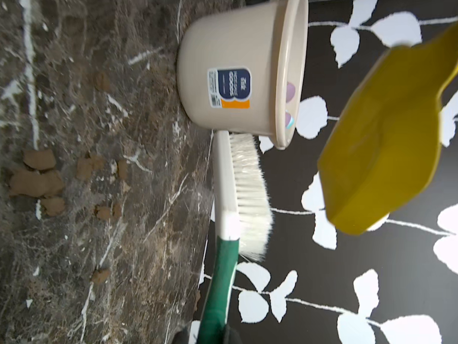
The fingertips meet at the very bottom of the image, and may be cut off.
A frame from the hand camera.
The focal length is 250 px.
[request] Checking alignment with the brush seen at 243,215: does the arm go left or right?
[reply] right
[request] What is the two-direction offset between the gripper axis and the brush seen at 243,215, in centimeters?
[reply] right 2.1 cm / up 2.2 cm
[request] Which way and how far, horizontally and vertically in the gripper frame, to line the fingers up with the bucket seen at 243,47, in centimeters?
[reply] right 5.4 cm / up 10.4 cm
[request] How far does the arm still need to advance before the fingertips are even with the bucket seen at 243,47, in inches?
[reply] 12.8 in
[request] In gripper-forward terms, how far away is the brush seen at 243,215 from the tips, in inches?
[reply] 1.9 in
